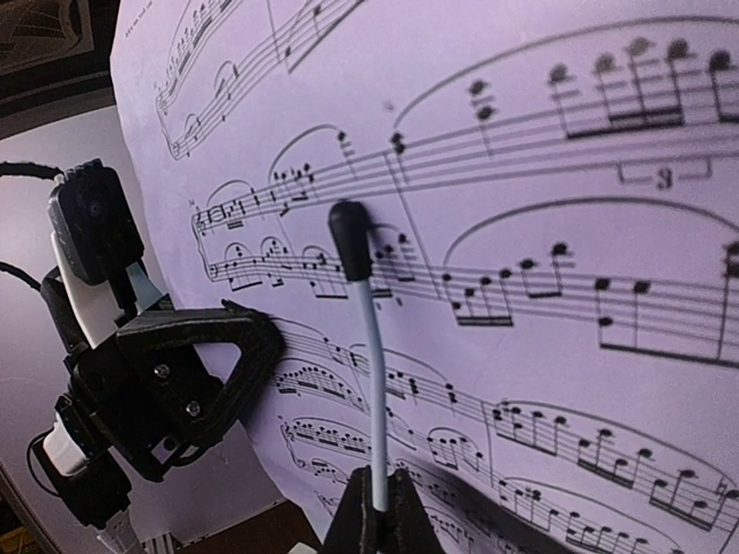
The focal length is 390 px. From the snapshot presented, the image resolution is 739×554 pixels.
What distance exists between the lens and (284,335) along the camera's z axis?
11.6 centimetres

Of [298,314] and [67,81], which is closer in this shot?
[298,314]

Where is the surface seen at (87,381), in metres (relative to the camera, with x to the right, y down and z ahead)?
(-0.119, 0.044, 0.128)

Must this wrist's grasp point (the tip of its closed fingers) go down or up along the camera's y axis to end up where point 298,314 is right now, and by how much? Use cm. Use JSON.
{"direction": "up", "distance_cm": 4.4}

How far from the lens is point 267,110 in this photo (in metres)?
0.07

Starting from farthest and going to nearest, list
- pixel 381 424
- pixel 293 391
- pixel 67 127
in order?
pixel 67 127, pixel 293 391, pixel 381 424

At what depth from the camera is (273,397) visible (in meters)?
0.14

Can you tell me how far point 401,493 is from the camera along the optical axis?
0.249ft

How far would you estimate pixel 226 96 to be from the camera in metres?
0.08

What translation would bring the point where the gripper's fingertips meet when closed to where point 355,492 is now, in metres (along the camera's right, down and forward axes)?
(-0.006, -0.006, -0.014)

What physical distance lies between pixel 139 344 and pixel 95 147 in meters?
0.68

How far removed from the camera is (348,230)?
69mm

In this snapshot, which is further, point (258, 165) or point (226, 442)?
point (226, 442)

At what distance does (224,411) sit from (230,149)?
104 millimetres

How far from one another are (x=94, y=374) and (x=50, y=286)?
0.12m

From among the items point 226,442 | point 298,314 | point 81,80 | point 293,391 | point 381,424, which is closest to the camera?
point 381,424

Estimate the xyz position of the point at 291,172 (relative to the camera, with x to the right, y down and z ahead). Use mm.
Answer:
(-17, -21, 78)

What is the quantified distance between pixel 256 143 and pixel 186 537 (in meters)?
1.00

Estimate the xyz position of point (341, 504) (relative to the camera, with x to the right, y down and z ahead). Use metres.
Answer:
(-0.007, 0.049, 0.073)

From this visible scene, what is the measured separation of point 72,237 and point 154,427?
94mm

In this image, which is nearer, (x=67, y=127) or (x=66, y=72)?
(x=67, y=127)

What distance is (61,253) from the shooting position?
0.478 ft

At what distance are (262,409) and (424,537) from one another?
0.11m

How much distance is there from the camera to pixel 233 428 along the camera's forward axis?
2.592 feet

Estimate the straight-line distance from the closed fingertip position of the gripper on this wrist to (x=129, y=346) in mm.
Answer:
116

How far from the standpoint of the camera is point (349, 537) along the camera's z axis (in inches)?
2.41
